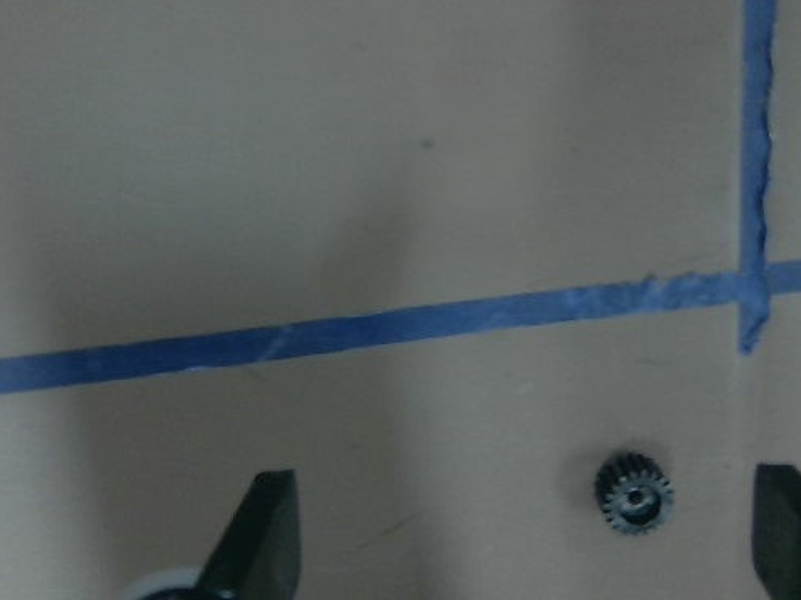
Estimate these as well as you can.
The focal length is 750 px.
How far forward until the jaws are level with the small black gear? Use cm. 5.8 cm
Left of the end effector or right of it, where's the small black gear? right
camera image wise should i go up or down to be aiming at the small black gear down
